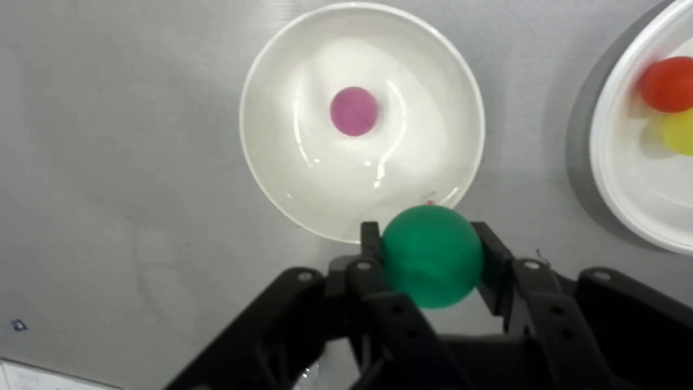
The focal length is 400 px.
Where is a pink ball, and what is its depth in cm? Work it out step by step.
Location: (354, 111)
Opposite edges: (354, 86), (354, 136)
Span in the image = 136 - 86 = 50 px
True span ≈ 3.9 cm
Depth = focal length × true span / span in the image = 400 × 3.9 / 50 = 31.2 cm
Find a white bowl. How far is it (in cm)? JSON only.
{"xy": [292, 135], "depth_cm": 33.9}
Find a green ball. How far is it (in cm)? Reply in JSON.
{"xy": [432, 257], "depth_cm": 14.2}
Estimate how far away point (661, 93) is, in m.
0.283
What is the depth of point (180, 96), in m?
0.375
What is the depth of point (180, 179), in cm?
41.2
